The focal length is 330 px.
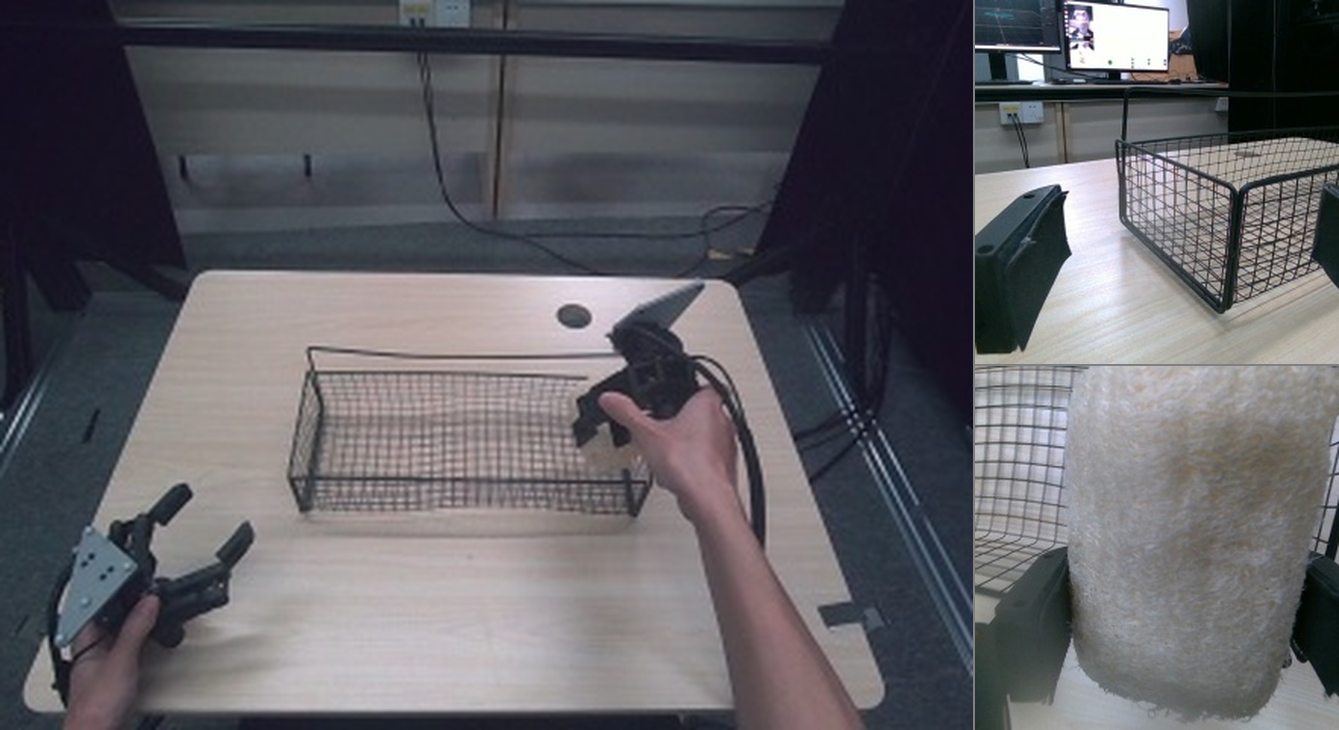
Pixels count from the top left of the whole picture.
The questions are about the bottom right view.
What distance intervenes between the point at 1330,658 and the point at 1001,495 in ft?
0.755

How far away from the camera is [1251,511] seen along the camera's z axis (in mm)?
63

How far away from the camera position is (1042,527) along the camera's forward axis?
0.232m

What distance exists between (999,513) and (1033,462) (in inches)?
1.83

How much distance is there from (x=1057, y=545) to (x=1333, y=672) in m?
0.193

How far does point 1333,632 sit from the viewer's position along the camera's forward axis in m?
0.076

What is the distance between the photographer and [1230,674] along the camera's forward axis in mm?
76

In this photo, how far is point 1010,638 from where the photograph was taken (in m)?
0.067

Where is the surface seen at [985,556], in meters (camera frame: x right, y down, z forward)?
(-0.131, 0.006, 0.246)

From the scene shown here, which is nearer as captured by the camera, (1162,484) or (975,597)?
(1162,484)

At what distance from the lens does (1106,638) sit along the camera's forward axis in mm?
78

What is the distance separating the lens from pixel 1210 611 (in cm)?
7.0

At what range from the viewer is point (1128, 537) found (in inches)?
2.60

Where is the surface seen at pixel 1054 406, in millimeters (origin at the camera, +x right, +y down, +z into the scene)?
(-68, -95, 217)

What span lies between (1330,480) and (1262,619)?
0.149m

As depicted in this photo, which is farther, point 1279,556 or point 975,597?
point 975,597
